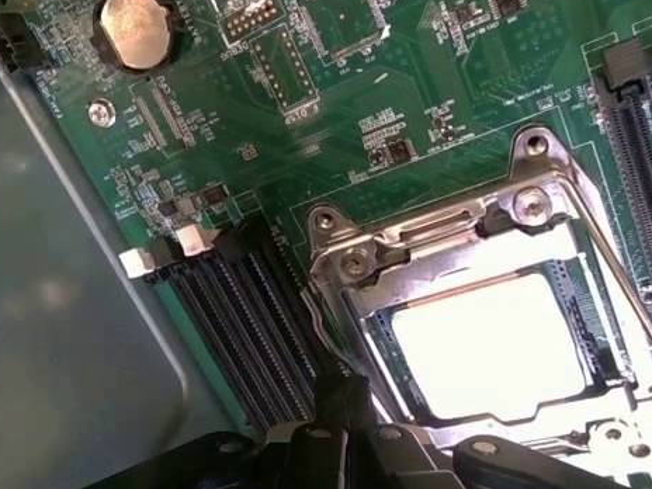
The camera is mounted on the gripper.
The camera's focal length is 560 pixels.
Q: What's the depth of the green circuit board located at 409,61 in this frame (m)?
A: 0.129
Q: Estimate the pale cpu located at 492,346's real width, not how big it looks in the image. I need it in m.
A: 0.042
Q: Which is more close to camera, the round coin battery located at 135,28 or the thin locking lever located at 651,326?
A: thin locking lever
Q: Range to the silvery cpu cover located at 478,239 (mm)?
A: 135
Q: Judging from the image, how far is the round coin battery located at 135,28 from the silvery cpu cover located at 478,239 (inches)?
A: 3.9
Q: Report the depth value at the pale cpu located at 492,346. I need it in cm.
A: 14.5
